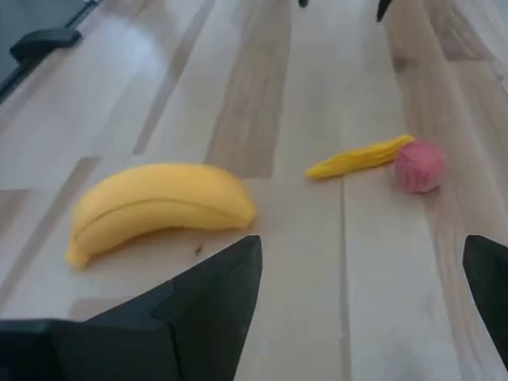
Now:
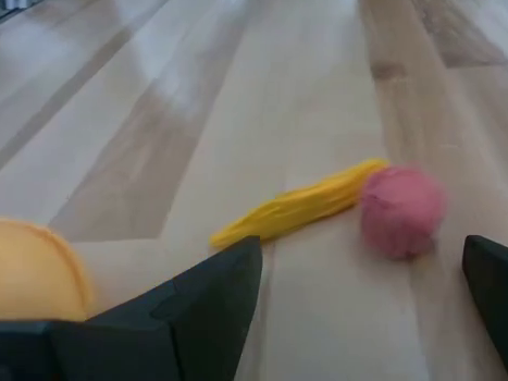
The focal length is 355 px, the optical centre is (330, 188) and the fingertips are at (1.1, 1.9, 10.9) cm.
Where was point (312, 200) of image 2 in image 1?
[366, 156]
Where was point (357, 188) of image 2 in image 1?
[394, 151]
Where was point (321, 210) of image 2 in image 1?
[371, 162]
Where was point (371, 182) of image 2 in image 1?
[403, 146]
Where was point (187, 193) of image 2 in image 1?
[282, 148]
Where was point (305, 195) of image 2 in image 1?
[361, 152]
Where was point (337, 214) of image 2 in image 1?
[380, 166]
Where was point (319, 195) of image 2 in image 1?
[370, 153]
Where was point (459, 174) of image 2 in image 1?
[453, 141]
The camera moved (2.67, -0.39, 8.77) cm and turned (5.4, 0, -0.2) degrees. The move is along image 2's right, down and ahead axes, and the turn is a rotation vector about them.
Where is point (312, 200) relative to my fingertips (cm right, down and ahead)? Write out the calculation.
In image 1: (366, 156)
Lens distortion: small
With the camera's turn undone = (366, 156) rotated by (-5.4, 0, 0.2) degrees = (366, 190)
Disparity in x = 366 − 312 = 54 px
Pixels from centre = 366 − 330 = 36 px
Depth = (focal length × move right − pixels from centre × move ahead) ÷ disparity = (355 × 2.67 − 36 × 8.77) ÷ 54 = (947.85 − 315.72) ÷ 54 = 632.13 ÷ 54 = 11.7 cm
Right of the camera = (x − centre x) × depth ÷ focal length = (312 − 330) × 11.7 ÷ 355 = -0.6 cm
Down from the camera = (y − centre y) × depth ÷ focal length = (200 − 188) × 11.7 ÷ 355 = 0.4 cm
Offset = (right, down, depth) − fingertips = (-0.6, 0.4, 11.7) − (1.1, 1.9, 10.9) = (-1.7, -1.5, 0.8) cm
Between the fingers? maybe
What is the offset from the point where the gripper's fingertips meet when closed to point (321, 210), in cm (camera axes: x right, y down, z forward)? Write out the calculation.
In image 1: (371, 162)
Lens distortion: small
With the camera's turn undone = (371, 162) rotated by (-5.4, 0, 0.2) degrees = (371, 196)
Disparity in x = 371 − 321 = 50 px
Pixels from centre = 371 − 330 = 41 px
Depth = (focal length × move right − pixels from centre × move ahead) ÷ disparity = (355 × 2.67 − 41 × 8.77) ÷ 50 = (947.85 − 359.57) ÷ 50 = 588.28 ÷ 50 = 11.8 cm
Right of the camera = (x − centre x) × depth ÷ focal length = (321 − 330) × 11.8 ÷ 355 = -0.3 cm
Down from the camera = (y − centre y) × depth ÷ focal length = (210 − 188) × 11.8 ÷ 355 = 0.7 cm
Offset = (right, down, depth) − fingertips = (-0.3, 0.7, 11.8) − (1.1, 1.9, 10.9) = (-1.4, -1.2, 0.9) cm
Between the fingers? maybe
